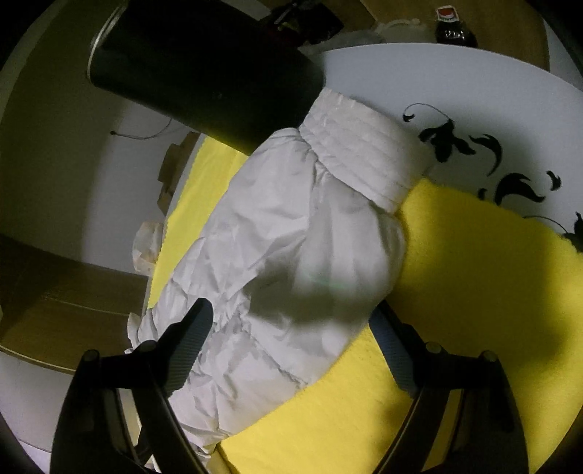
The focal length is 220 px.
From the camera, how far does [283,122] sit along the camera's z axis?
19.6cm

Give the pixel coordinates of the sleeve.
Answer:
(277, 237)

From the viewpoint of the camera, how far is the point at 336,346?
0.346 ft

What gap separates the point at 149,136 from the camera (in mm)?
1214

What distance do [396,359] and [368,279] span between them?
4.1 centimetres

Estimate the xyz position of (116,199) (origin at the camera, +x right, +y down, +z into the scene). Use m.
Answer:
(-1.278, -0.283, 1.265)

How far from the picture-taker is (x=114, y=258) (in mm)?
1423

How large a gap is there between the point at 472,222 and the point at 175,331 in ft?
0.49

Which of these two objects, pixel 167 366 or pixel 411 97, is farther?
pixel 411 97

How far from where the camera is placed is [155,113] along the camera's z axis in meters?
1.15

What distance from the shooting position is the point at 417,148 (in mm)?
105

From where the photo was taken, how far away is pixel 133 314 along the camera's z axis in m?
0.48

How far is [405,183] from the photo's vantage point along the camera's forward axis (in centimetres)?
11.0

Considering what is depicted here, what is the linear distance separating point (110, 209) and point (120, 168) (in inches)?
12.48

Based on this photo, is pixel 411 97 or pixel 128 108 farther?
pixel 128 108

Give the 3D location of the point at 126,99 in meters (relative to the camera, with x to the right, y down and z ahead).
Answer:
(-1.097, -0.928, 0.974)

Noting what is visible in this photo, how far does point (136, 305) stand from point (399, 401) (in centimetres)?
172.6

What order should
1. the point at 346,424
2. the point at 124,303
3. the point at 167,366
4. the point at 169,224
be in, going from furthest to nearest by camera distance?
the point at 124,303
the point at 169,224
the point at 346,424
the point at 167,366
